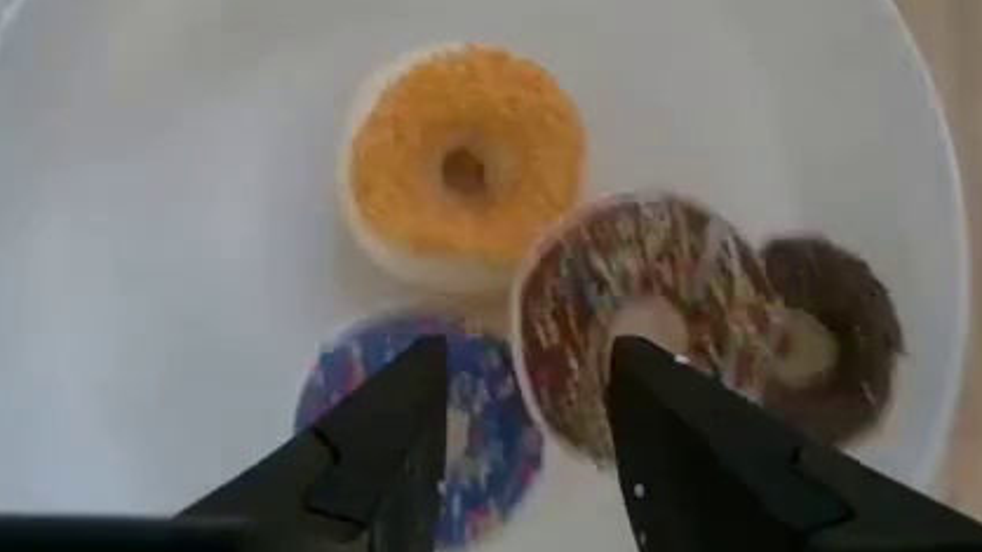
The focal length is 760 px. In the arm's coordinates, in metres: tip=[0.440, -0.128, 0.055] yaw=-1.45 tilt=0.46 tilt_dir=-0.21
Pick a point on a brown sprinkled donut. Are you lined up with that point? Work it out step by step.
Brown sprinkled donut: pixel (825, 280)
Going straight down, the gripper lands at: (473, 352)
Offset right in the image ≈ 0.068 m
Offset up in the image ≈ 0.014 m
Image right, in the arm's axes = (cos(yaw), sin(yaw)) = (cos(-1.45), sin(-1.45)) = (0.121, -0.993)
Image up, in the arm's axes = (-sin(yaw), cos(yaw)) = (0.993, 0.121)
Move = offset right × image right + offset up × image up = 0.068 × (0.121, -0.993) + 0.014 × (0.993, 0.121) = (0.022, -0.066) m
Target = tip + move = (0.440, -0.128) + (0.022, -0.066) = (0.462, -0.194) m
Distance to move = √(0.022² + (-0.066)²) = 0.070 m
Lined up (within 0.02 m)? 0.070 ≥ 0.02, so no
